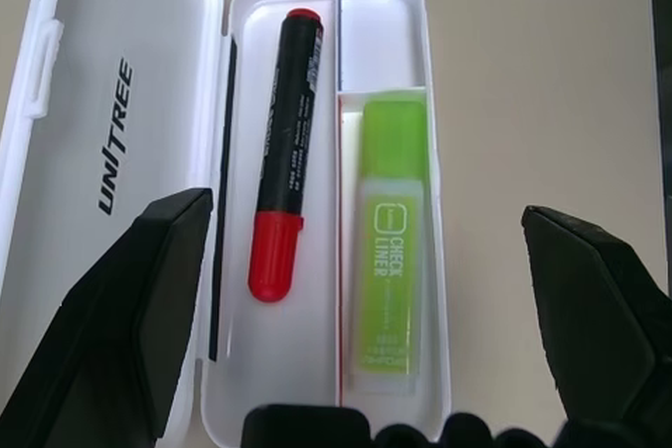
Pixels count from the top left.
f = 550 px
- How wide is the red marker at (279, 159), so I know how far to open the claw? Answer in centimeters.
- approx. 1.7 centimeters
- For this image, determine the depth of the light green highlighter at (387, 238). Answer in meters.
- approx. 0.204 meters
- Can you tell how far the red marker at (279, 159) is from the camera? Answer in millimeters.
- approx. 216 millimeters
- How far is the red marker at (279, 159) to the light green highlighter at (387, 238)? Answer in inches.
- approx. 2.0 inches
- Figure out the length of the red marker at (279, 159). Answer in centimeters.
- approx. 12.3 centimeters
